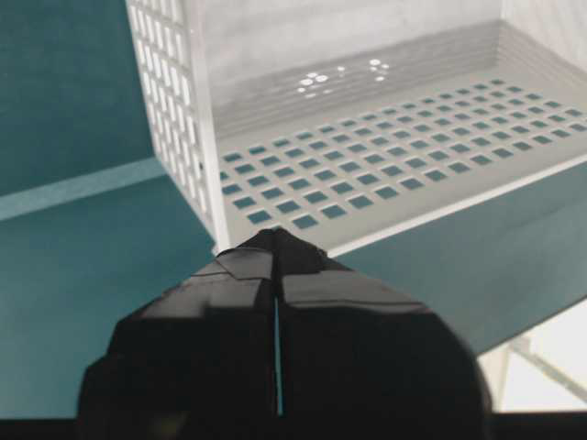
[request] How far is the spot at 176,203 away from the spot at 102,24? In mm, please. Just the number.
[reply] 111
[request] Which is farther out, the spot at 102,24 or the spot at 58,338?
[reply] spot at 58,338
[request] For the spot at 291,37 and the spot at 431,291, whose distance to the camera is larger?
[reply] spot at 431,291
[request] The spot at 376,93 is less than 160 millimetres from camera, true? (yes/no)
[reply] No
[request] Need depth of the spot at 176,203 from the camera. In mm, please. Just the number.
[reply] 356
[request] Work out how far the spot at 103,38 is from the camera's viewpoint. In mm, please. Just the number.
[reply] 298
